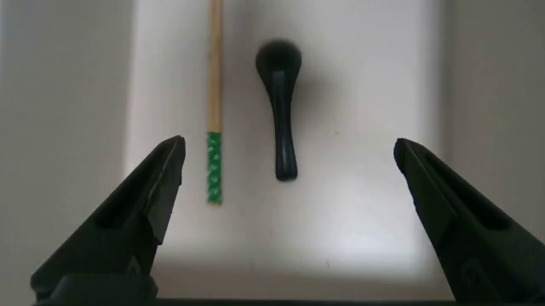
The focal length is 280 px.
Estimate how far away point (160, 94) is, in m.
0.302
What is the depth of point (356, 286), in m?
0.278
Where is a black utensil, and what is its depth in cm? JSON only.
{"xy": [278, 54], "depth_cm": 28.6}
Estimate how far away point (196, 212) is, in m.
0.298
